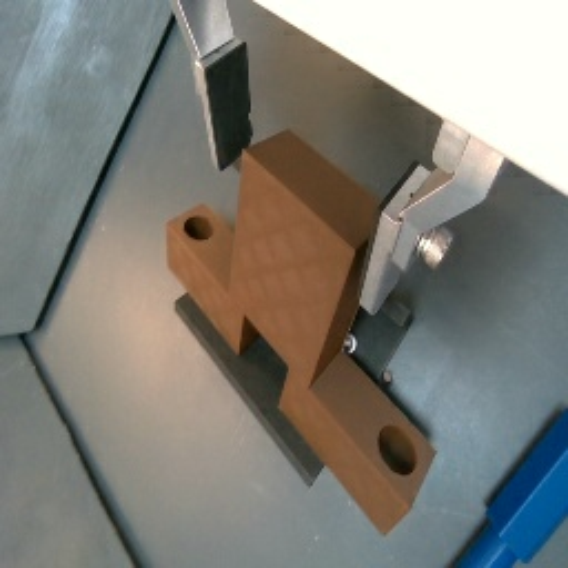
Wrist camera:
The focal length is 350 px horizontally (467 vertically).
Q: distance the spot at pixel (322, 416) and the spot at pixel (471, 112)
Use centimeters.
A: 13.2 cm
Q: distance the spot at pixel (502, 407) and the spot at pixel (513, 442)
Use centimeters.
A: 1.4 cm
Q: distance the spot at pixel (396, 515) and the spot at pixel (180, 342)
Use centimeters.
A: 17.6 cm
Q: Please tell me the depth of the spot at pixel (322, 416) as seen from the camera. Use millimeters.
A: 172 mm
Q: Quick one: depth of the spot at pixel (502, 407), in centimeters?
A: 18.1 cm
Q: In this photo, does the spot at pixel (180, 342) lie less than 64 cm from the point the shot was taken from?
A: Yes
